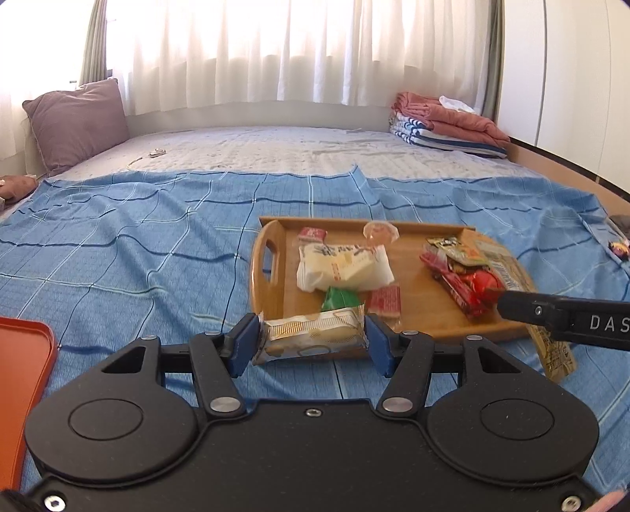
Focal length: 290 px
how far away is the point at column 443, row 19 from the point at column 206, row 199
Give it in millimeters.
Estimated: 1714 mm.
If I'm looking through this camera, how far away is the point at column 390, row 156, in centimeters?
The point at column 390, row 156 sits about 102.6 cm away.
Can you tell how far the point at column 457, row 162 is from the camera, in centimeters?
About 105.8 cm from the camera.
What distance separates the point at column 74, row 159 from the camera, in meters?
It's about 0.933 m away.
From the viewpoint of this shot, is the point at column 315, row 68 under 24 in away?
Nope
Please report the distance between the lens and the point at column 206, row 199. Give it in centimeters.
I'd say 55.7 cm.
